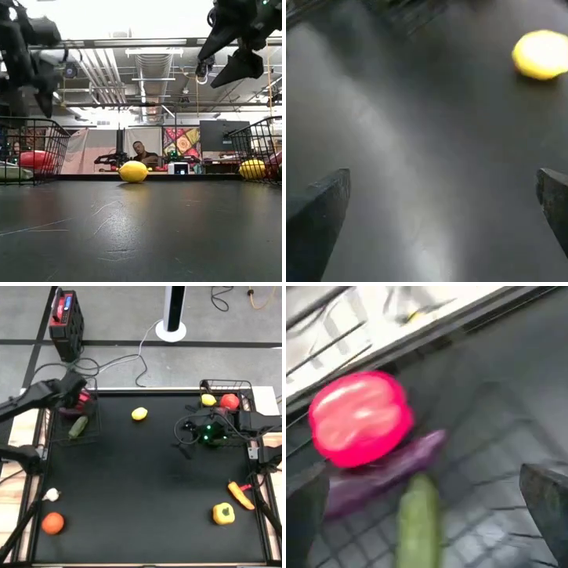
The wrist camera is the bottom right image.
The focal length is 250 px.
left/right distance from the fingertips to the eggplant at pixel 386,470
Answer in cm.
Probably 2.6 cm to the left.
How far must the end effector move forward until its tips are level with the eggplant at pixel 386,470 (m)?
Looks like 0.107 m.
